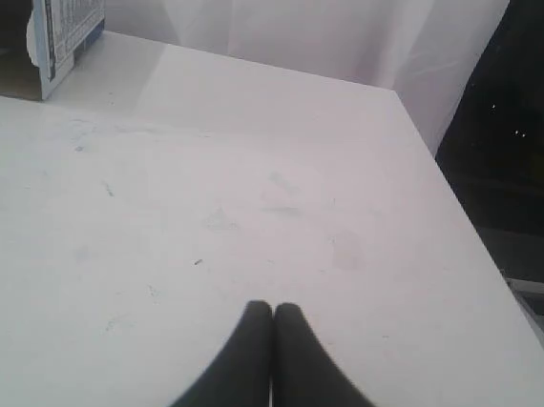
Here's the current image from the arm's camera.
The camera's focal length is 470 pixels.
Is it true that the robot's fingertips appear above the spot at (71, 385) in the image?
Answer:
yes
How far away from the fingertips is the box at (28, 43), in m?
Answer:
0.433
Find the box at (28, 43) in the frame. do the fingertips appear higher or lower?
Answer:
lower
